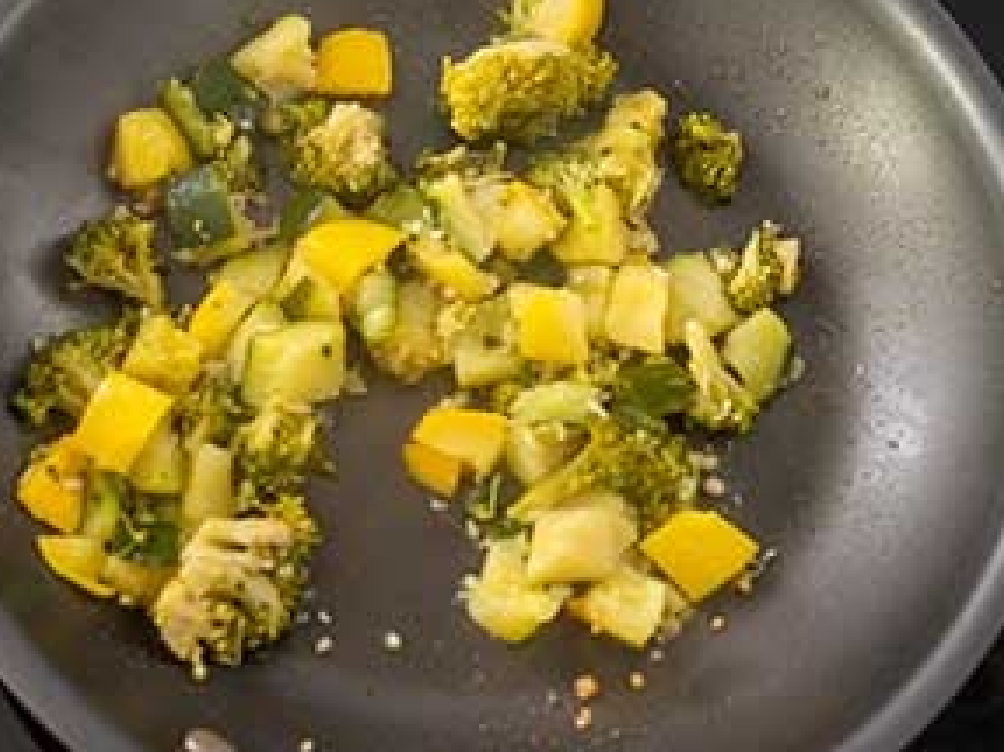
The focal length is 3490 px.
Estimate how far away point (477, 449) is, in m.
0.81
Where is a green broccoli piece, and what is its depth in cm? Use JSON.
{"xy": [620, 470], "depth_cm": 79.6}
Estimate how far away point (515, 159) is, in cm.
86.1
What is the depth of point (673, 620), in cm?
80.4
